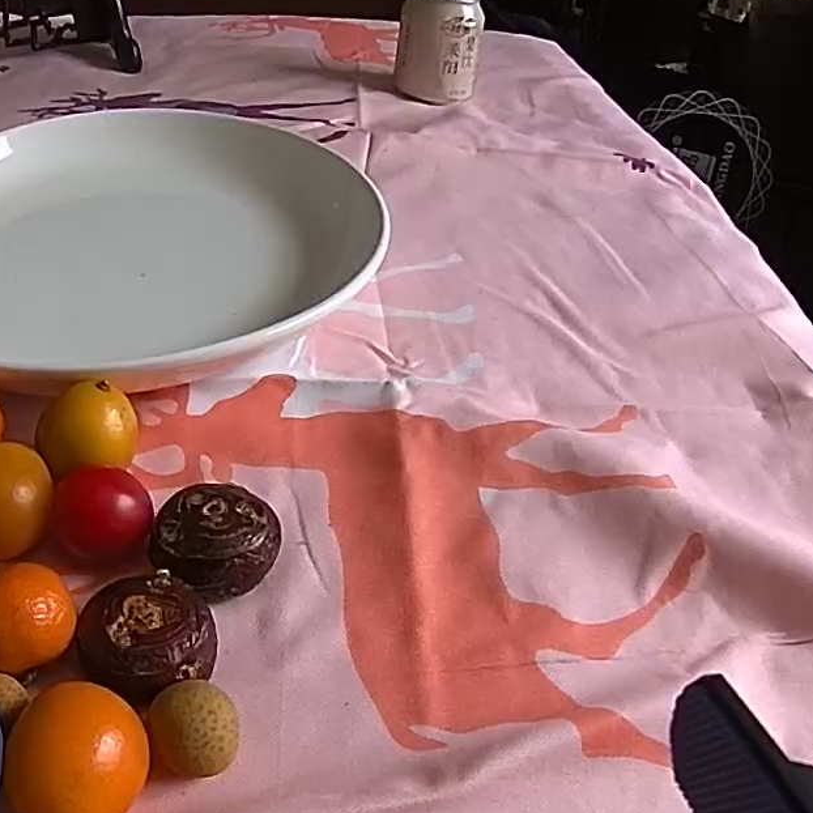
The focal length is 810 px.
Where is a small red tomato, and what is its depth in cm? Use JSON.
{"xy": [101, 515], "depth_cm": 24.2}
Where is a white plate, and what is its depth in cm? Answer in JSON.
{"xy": [144, 250], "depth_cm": 38.1}
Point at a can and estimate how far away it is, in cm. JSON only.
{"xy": [442, 20], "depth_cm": 54.4}
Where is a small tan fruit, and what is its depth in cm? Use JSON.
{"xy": [195, 733], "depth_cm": 19.5}
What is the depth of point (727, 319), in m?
0.38
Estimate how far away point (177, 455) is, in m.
0.29
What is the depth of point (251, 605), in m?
0.25
